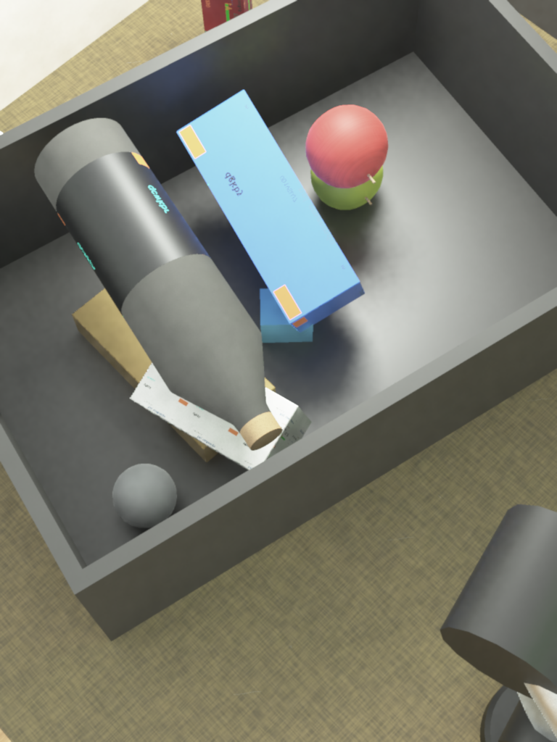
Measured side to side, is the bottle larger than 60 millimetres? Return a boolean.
true
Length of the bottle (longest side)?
316 millimetres
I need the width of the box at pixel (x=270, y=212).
71 millimetres
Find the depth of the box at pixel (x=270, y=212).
1016 millimetres
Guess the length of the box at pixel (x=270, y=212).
215 millimetres
